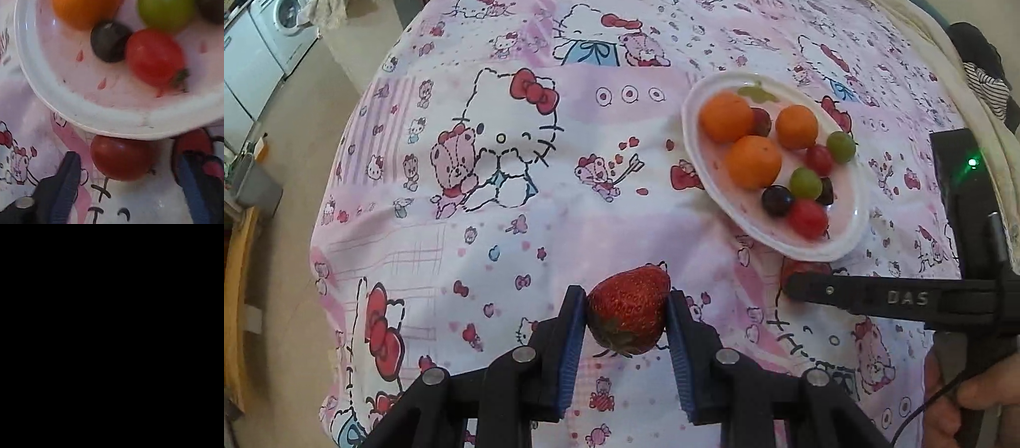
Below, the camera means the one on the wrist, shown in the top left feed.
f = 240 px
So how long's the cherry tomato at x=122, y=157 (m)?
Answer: 0.035 meters.
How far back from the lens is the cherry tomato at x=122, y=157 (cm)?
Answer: 11.7 centimeters.
